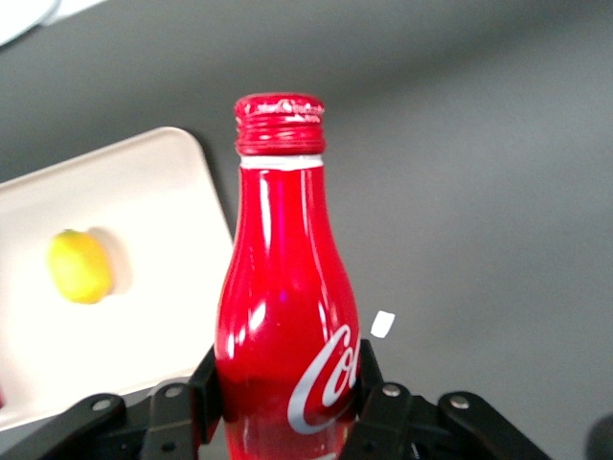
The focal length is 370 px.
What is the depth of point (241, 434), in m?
0.125
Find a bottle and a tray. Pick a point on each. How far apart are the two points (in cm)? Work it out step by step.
Bottle: at (288, 326), depth ≈ 11.2 cm
Tray: at (141, 192), depth ≈ 40.7 cm
Gap in the image plane ≈ 19.5 cm
Depth gap = 40.7 − 11.2 = 29.5 cm
Straight-line distance = √(gap in the image plane² + depth gap²) = √(19.5² + 29.5²) = 35.4 cm
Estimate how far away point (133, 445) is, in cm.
7.7
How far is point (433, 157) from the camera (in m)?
0.393
